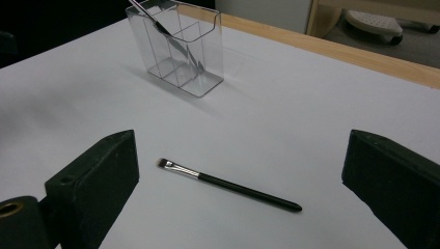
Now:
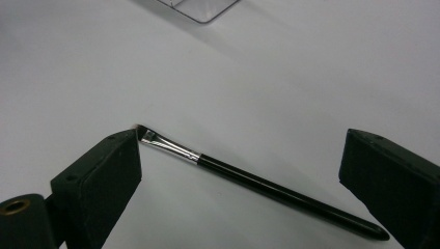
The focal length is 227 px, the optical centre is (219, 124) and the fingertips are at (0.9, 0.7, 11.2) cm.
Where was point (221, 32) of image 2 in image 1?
[210, 102]
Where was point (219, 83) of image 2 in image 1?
[210, 132]
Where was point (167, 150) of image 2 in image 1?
[179, 172]
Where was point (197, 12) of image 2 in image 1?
[195, 90]
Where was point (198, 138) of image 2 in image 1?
[206, 166]
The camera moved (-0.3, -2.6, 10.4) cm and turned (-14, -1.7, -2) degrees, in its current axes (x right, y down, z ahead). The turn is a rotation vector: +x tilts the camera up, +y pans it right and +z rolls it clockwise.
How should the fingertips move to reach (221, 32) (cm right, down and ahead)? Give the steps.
Same point in image 1: (210, 102)
Lens distortion: small, but there's too little parallax to triangulate reliably
Depth by eye ≈ 19.5 cm
Right of the camera = (x - centre x) * depth / focal length = (221 - 219) * 19.5 / 227 = 0.2 cm
Down from the camera = (y - centre y) * depth / focal length = (32 - 124) * 19.5 / 227 = -7.9 cm
Offset = (right, down, depth) - fingertips = (0.2, -7.9, 19.5) - (0.9, 0.7, 11.2) = (-0.7, -8.6, 8.3) cm
Would closing now pinch that exact spot? no
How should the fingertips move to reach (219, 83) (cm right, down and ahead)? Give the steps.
Same point in image 1: (210, 132)
Lens distortion: small
With the camera's turn undone = (210, 132) rotated by (14, 1.7, 2) degrees = (217, 76)
Disparity in y = 76 - 83 = -7 px, too small to triangulate
Depth by eye ≈ 16.6 cm
Right of the camera = (x - centre x) * depth / focal length = (219 - 219) * 16.6 / 227 = 0.0 cm
Down from the camera = (y - centre y) * depth / focal length = (83 - 124) * 16.6 / 227 = -3.0 cm
Offset = (right, down, depth) - fingertips = (0.0, -3.0, 16.6) - (0.9, 0.7, 11.2) = (-0.9, -3.7, 5.4) cm
Would closing now pinch that exact spot? no
